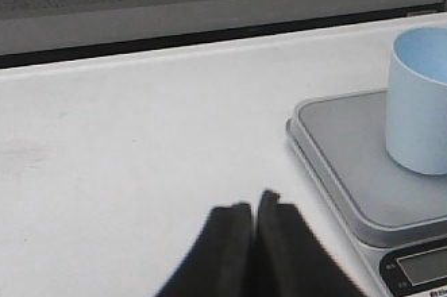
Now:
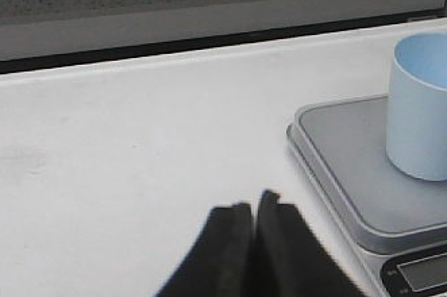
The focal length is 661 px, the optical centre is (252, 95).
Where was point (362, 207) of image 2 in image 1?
[361, 201]
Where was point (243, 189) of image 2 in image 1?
[243, 186]
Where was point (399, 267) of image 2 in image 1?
[398, 261]
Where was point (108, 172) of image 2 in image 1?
[107, 166]
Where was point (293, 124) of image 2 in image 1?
[292, 119]
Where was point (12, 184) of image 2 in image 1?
[12, 178]
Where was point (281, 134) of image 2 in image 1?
[280, 128]
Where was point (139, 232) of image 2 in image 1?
[138, 227]
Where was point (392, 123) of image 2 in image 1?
[391, 117]
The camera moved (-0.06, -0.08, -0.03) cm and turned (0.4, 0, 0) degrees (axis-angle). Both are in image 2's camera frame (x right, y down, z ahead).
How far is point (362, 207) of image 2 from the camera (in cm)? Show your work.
Same point in image 1: (361, 201)
Lens distortion: small
Without the rotation = (361, 201) rotated by (-0.4, 0, 0) degrees = (361, 206)
Parallax in x = 361 - 362 = -1 px, too small to triangulate
Depth ~ 43.7 cm
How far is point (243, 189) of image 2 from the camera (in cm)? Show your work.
Same point in image 1: (243, 186)
Lens distortion: small
Without the rotation = (243, 186) rotated by (-0.4, 0, 0) degrees = (243, 191)
Parallax in y = 191 - 189 = 2 px, too small to triangulate
Depth ~ 49.6 cm
